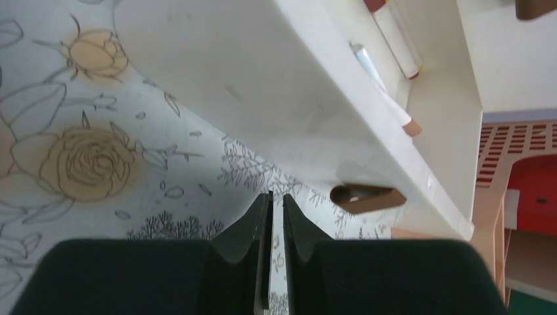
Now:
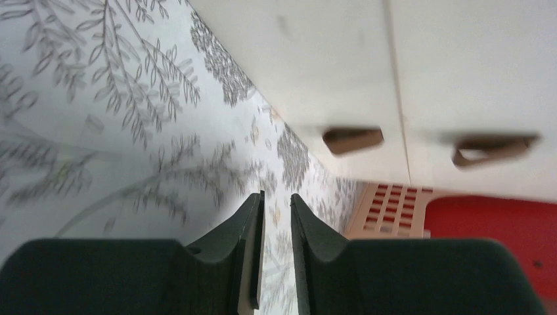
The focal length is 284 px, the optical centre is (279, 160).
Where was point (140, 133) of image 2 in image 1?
out of view
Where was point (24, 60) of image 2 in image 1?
out of view
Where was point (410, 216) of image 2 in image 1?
[488, 172]
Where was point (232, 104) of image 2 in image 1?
out of view
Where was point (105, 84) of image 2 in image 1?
out of view
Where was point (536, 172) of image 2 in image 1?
out of view
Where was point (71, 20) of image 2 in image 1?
out of view
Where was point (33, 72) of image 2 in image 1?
out of view
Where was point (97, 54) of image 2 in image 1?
out of view
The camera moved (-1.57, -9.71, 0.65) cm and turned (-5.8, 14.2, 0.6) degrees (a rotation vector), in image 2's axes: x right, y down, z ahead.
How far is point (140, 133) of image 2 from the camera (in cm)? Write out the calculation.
Match in image 1: out of view, so can't triangulate
Depth ≈ 10.0 cm
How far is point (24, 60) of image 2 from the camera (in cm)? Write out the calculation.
Match in image 1: out of view, so can't triangulate
Depth ≈ 7.1 cm
